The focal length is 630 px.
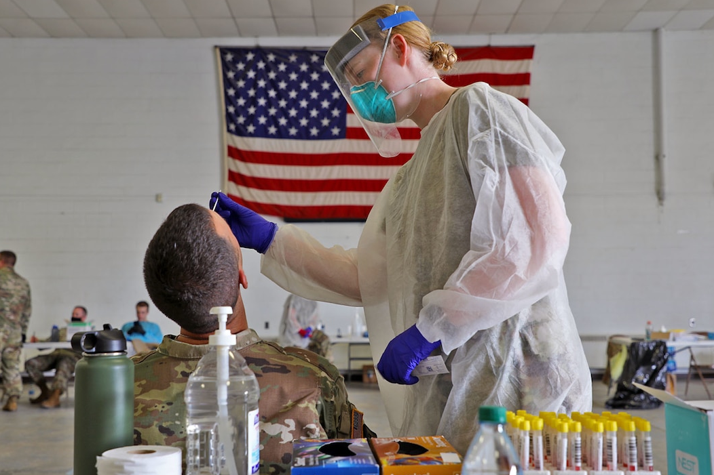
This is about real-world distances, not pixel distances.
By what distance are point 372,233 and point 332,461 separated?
0.87m

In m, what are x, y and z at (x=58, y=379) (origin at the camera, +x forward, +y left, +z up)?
(6.26, 2.97, -1.41)

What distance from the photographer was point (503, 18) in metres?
7.71

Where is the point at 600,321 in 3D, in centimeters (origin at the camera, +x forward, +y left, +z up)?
(793, -307, -106)

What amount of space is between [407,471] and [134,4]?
7624 millimetres

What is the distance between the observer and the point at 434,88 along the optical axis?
155 cm

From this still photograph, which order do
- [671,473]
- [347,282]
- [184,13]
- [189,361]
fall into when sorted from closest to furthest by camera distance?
[671,473] < [189,361] < [347,282] < [184,13]

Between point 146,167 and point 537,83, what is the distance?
518 centimetres

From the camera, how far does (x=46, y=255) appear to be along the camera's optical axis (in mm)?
7972

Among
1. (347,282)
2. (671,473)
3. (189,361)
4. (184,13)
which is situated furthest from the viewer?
(184,13)

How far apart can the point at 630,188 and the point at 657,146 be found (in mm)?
639

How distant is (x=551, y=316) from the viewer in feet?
4.13

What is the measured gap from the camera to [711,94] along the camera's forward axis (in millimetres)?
8071

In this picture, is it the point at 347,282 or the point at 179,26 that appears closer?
the point at 347,282

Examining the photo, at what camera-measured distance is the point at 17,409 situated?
619cm

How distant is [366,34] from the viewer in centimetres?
155

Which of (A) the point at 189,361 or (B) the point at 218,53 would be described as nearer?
(A) the point at 189,361

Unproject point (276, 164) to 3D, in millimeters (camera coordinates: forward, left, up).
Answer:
(7833, 1003, 905)

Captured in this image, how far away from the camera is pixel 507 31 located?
8.09 m

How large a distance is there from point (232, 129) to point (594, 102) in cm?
465

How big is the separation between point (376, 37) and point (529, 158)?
0.54 metres

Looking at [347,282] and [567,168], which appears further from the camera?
[567,168]

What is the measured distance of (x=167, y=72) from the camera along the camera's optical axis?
8.12m
